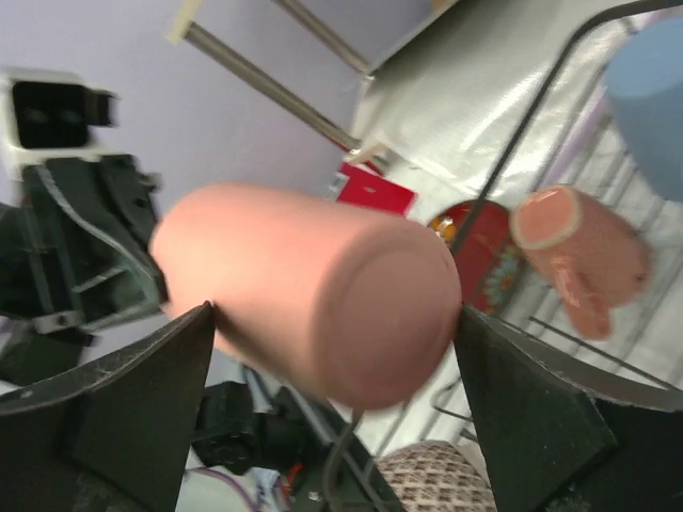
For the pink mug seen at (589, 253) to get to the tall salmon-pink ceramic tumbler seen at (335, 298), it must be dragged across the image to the left.
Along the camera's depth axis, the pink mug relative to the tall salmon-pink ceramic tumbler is farther.
